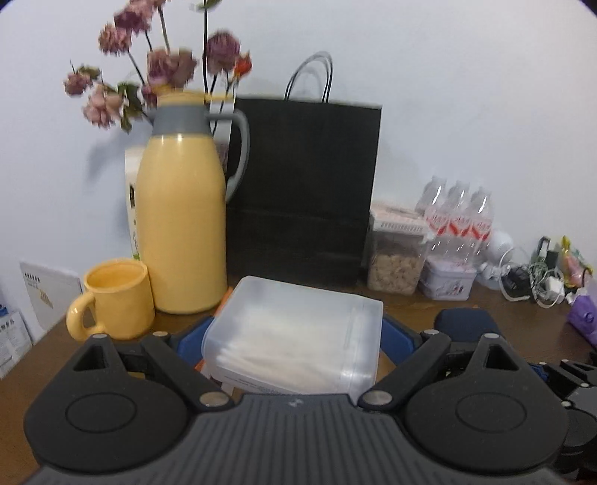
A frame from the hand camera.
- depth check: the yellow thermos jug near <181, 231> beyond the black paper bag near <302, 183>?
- No
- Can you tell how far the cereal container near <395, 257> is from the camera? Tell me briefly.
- About 47.7cm from the camera.
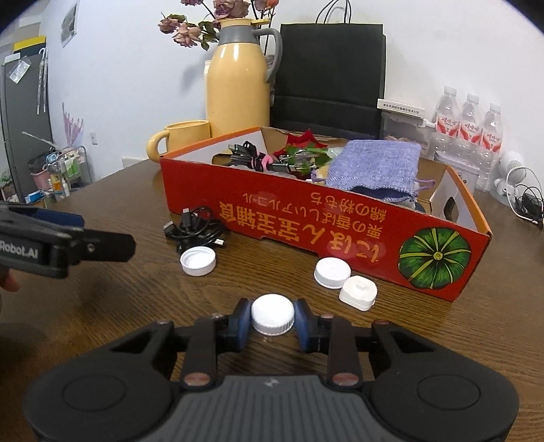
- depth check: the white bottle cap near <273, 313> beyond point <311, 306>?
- No
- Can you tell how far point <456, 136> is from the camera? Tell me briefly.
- About 42.8cm from the camera.
